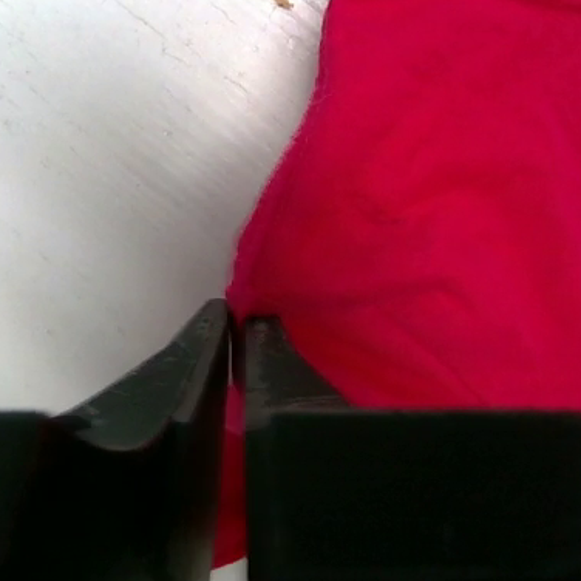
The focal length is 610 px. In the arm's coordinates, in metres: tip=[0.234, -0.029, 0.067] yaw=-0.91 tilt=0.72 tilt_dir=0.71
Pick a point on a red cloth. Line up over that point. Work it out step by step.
Red cloth: pixel (509, 215)
Going straight down, the gripper lands at: (250, 275)
Gap right in the picture ≈ 0.079 m
Gap up in the picture ≈ 0.021 m
Picture right, in the arm's axes = (cos(yaw), sin(yaw)) = (cos(-0.91), sin(-0.91)) = (0.614, -0.790)
Picture up, in the arm's axes = (-sin(yaw), cos(yaw)) = (0.790, 0.614)
Move = gap right × picture right + gap up × picture up = 0.079 × (0.614, -0.790) + 0.021 × (0.790, 0.614) = (0.065, -0.050) m
Target = tip + move = (0.234, -0.029) + (0.065, -0.050) = (0.299, -0.079) m
Distance to move = √(0.065² + (-0.050)²) = 0.082 m
Lined up to begin with (within 0.02 m)? 0.082 ≥ 0.02, so no
